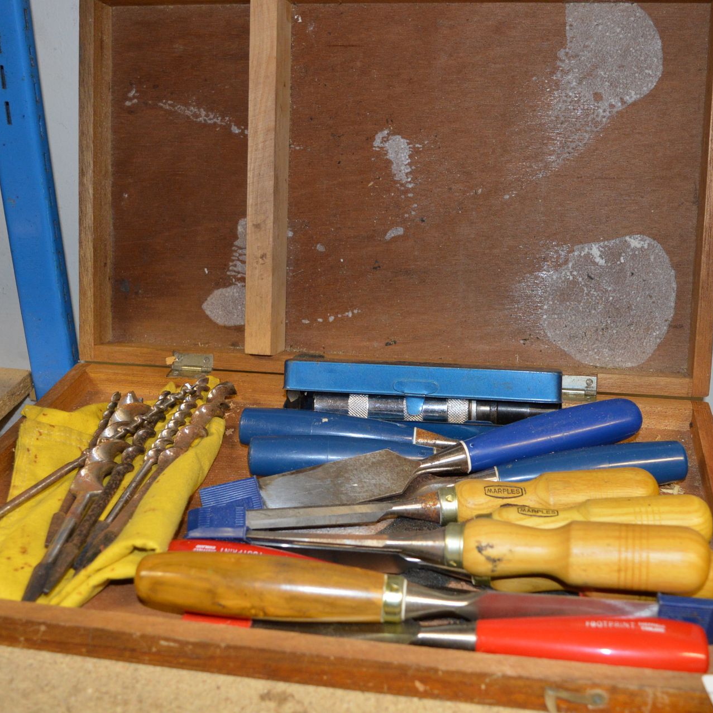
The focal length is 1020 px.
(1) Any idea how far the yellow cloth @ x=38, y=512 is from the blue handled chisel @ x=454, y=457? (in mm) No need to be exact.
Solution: 243 mm
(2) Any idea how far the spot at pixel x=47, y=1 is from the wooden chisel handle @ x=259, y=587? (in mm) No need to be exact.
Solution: 528 mm
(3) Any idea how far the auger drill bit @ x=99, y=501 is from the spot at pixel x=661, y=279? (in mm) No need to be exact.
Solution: 399 mm
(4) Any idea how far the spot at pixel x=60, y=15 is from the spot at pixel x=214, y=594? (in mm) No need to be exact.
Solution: 514 mm
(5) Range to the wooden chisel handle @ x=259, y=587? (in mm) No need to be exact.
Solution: 495 mm
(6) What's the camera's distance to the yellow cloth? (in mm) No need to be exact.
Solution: 584 mm
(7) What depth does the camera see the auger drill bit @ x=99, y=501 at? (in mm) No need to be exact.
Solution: 593 mm
